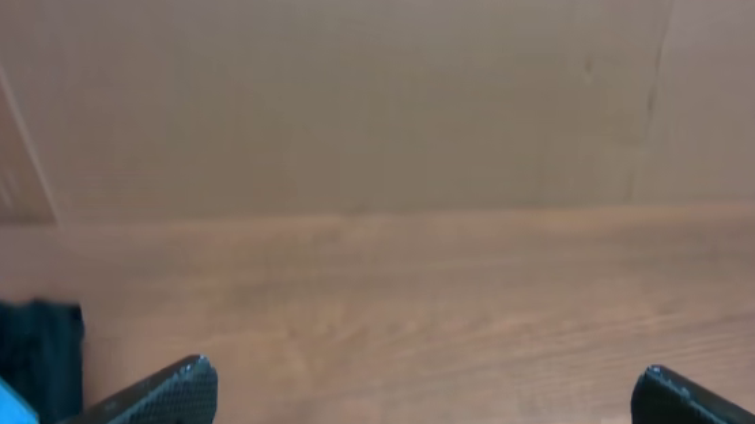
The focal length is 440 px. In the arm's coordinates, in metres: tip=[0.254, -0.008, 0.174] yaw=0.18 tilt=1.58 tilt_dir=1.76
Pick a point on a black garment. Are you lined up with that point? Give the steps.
Black garment: at (38, 333)
Spot straight below the gripper: below the picture
Offset right in the picture: about -0.270 m
Offset up in the picture: about 0.169 m
Picture right, in the arm's axes = (cos(yaw), sin(yaw)) = (cos(0.18), sin(0.18)) = (0.984, 0.179)
Picture up, in the arm's axes = (-sin(yaw), cos(yaw)) = (-0.179, 0.984)
Move = offset right * picture right + offset up * picture up = -0.270 * (0.984, 0.179) + 0.169 * (-0.179, 0.984) = (-0.296, 0.118) m
Target = tip + move = (0.254, -0.008) + (-0.296, 0.118) = (-0.042, 0.110) m
Distance to move = sqrt((-0.296)^2 + 0.118^2) = 0.319 m
Lined up (within 0.02 m)? 0.319 >= 0.02, so no
